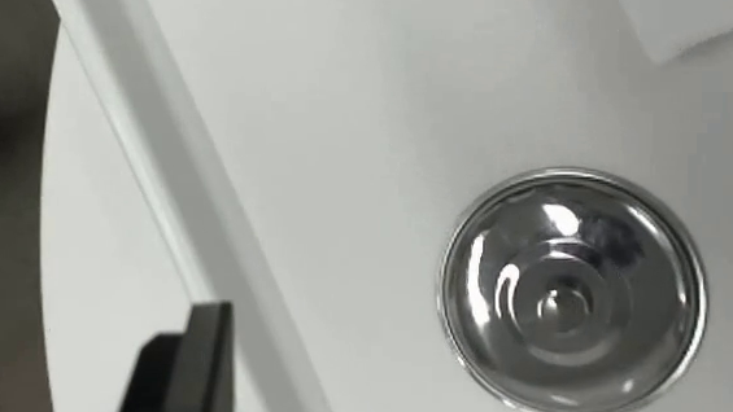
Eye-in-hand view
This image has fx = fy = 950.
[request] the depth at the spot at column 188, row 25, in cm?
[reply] 38.7 centimeters
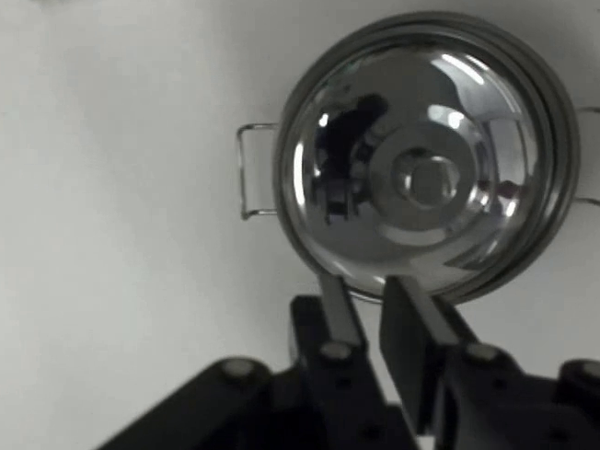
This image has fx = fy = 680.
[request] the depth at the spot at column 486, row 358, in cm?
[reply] 13.0 centimeters
